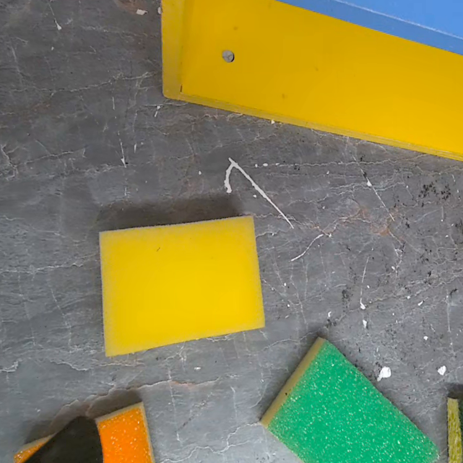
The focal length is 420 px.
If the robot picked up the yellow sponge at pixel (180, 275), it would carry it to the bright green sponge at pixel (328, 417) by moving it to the right in the frame.
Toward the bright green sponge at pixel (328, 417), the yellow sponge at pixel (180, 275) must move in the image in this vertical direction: down.
